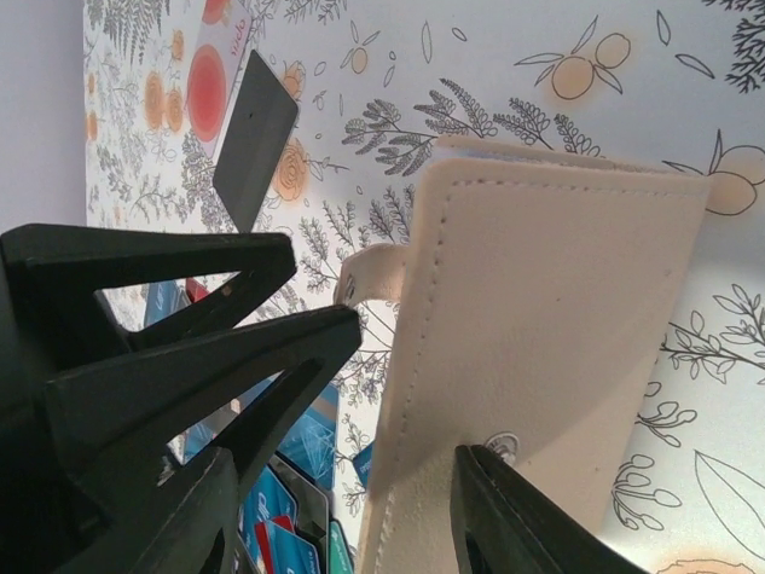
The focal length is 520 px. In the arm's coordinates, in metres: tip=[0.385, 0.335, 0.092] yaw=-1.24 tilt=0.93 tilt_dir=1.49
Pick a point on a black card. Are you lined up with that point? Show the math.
Black card: pixel (265, 114)
Spot straight below the gripper: (370, 465)
Offset right in the picture ≈ -0.161 m
Offset up in the picture ≈ 0.101 m
Picture right, in the arm's axes = (cos(yaw), sin(yaw)) = (cos(-1.24), sin(-1.24)) = (0.325, -0.946)
Picture up, in the arm's axes = (-sin(yaw), cos(yaw)) = (0.946, 0.325)
Move = offset right × picture right + offset up × picture up = -0.161 × (0.325, -0.946) + 0.101 × (0.946, 0.325) = (0.043, 0.185) m
Goal = tip + move = (0.385, 0.335) + (0.043, 0.185) = (0.428, 0.520) m
Distance to move = √(0.043² + 0.185²) = 0.190 m
Lined up (within 0.02 m)? 0.190 ≥ 0.02, so no
